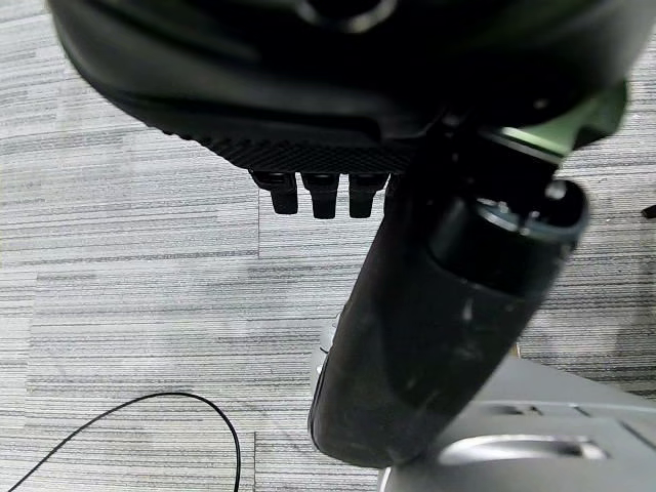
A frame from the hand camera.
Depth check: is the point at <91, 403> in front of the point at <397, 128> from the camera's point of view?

Nope.

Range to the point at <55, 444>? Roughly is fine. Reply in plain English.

It's roughly 633 mm from the lens.

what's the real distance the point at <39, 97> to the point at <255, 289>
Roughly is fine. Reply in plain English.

approx 747 mm

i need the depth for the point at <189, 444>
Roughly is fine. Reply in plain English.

Around 607 mm.

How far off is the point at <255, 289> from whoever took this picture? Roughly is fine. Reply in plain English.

635 mm.

